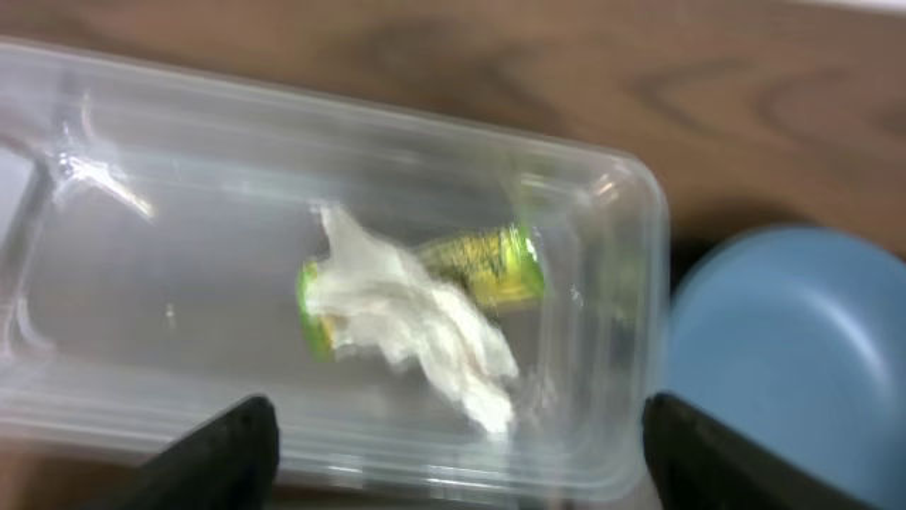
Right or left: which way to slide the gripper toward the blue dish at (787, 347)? right
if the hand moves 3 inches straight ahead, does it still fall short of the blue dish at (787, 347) yep
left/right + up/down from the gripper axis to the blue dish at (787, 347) 8.3 inches right, 4.2 inches down
